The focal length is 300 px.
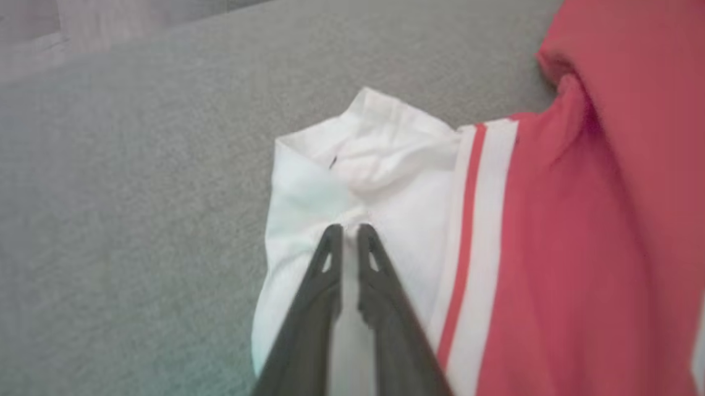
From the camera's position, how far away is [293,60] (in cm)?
17.0

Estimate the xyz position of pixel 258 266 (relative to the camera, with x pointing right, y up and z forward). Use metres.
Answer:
(-0.034, -0.025, 0.109)

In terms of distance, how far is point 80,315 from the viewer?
0.320 ft

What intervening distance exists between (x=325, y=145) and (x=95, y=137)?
0.362ft

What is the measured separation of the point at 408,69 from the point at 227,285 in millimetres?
142

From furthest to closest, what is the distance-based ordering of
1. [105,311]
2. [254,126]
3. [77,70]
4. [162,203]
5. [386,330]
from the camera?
[77,70] → [254,126] → [162,203] → [105,311] → [386,330]

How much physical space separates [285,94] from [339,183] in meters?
0.068

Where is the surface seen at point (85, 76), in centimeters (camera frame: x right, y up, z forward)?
(-14.9, 6.8, 16.2)

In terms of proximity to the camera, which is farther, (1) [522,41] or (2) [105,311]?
(1) [522,41]

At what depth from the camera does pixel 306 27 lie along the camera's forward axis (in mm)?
190

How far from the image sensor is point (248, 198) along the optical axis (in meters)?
0.122

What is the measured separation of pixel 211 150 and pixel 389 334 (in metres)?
0.112

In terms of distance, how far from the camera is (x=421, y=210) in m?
0.114

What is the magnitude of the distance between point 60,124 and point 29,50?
2.942 ft

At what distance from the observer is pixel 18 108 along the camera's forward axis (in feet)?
0.487

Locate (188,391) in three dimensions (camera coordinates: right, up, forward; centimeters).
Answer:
(-5.1, -6.1, 8.9)

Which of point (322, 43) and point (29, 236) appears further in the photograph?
point (322, 43)

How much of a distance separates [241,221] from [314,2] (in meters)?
0.172

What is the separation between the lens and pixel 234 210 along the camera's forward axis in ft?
0.392

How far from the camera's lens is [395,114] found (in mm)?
129

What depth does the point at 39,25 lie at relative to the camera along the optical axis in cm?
72.8

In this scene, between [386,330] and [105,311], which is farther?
[105,311]

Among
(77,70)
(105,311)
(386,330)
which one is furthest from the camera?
(77,70)
